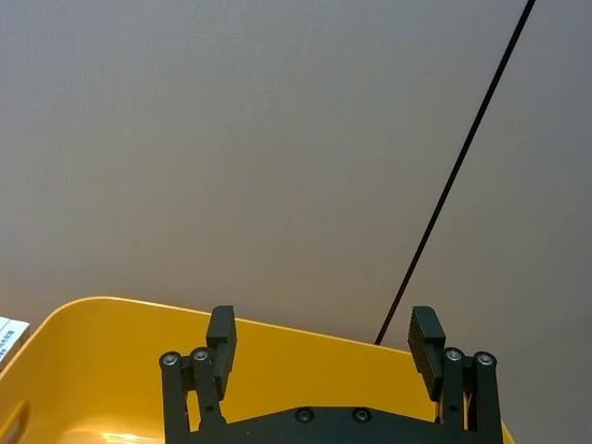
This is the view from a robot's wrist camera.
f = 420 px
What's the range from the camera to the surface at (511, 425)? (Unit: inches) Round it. 14
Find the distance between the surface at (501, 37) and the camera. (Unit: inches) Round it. 9
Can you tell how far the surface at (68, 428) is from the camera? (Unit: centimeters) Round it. 30
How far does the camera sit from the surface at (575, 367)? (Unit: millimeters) 330
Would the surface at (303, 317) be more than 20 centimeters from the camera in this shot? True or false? true
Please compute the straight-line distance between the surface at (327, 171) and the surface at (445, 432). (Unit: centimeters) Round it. 17
